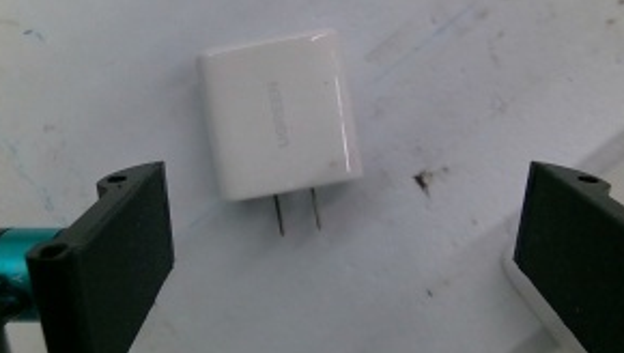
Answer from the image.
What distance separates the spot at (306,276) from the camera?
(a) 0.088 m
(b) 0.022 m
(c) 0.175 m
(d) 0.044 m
c
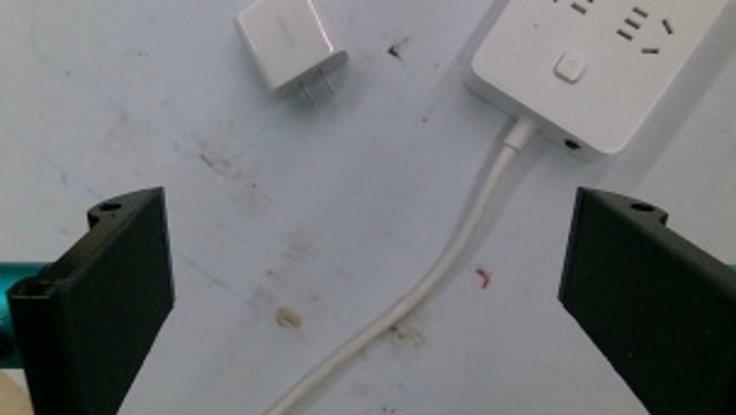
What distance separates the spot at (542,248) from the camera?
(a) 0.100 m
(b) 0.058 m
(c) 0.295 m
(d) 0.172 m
c
